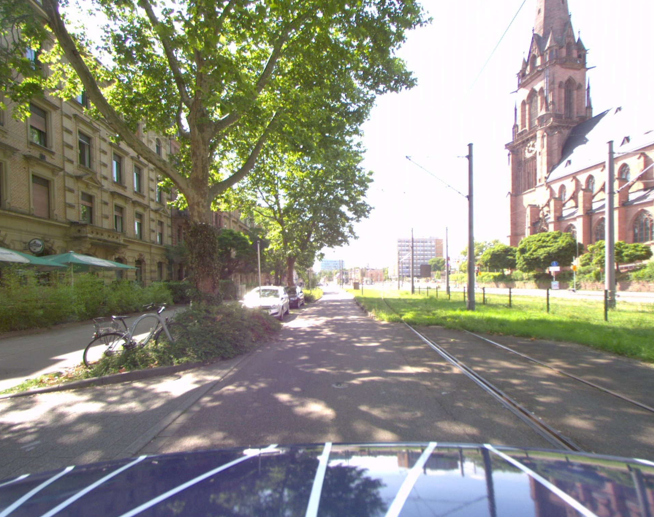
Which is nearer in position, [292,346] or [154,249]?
[292,346]

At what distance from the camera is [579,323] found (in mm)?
10490

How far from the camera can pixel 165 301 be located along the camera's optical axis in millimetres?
17762

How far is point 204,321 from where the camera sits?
24.6ft

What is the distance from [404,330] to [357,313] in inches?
246

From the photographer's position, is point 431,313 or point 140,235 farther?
point 140,235

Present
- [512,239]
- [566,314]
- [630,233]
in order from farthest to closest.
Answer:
[512,239]
[630,233]
[566,314]

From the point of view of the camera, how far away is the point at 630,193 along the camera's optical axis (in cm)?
4806

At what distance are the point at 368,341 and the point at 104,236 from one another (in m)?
19.3

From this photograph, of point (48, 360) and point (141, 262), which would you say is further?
point (141, 262)

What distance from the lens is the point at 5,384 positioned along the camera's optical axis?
5.09 metres

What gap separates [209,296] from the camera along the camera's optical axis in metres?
8.58

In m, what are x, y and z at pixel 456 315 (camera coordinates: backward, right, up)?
(-11.92, 5.10, -2.25)

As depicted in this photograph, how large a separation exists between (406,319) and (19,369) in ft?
36.7

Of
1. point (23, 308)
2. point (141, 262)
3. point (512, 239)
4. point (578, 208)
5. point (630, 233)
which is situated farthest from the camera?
point (512, 239)

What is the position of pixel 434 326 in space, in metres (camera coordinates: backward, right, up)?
(-10.28, 3.66, -2.34)

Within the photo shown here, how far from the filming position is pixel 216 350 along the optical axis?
20.3 ft

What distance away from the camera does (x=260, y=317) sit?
9.95 metres

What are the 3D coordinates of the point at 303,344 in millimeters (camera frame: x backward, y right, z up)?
(-8283, -629, -2380)

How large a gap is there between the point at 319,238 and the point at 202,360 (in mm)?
23720

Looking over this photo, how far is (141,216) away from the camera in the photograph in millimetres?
25936

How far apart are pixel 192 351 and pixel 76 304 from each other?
8.38 m

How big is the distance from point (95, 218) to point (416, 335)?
71.4ft
